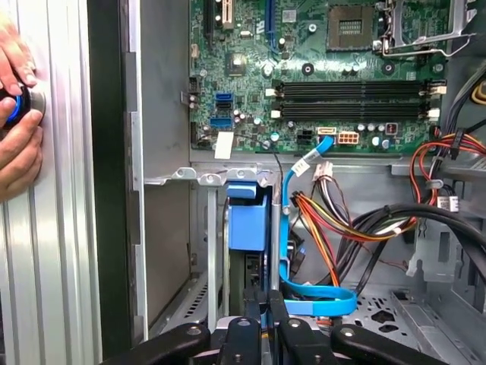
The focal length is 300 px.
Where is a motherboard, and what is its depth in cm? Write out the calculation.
Location: (289, 74)
Edges: (190, 77), (444, 77)
Apparent size = 444 - 190 = 254 px
Physical size ≈ 24.1 cm
Depth = focal length * physical size / apparent size = 300 * 24.1 / 254 = 28.5 cm
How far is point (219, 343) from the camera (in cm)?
10.7
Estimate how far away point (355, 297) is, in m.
0.176
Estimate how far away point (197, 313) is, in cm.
24.2
